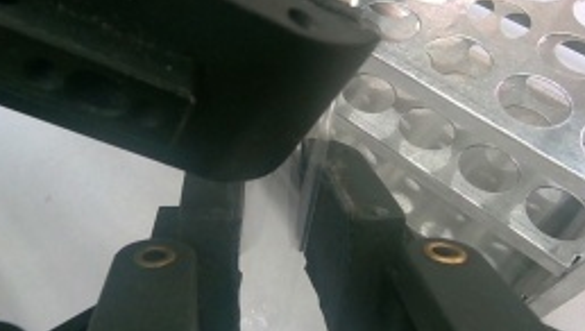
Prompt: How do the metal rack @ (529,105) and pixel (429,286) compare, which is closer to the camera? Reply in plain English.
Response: Pixel (429,286).

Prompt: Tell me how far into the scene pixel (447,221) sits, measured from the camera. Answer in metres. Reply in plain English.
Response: Its depth is about 0.171 metres.

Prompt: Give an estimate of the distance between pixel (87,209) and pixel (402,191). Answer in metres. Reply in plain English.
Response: I'd say 0.121 metres.

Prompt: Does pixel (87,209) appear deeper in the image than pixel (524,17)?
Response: Yep.

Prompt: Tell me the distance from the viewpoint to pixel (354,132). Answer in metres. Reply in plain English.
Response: Somewhere near 0.177 metres.

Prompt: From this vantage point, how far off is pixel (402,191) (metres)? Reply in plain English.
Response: Around 0.181 metres.

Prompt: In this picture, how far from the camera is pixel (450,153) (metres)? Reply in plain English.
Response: Its depth is about 0.164 metres.

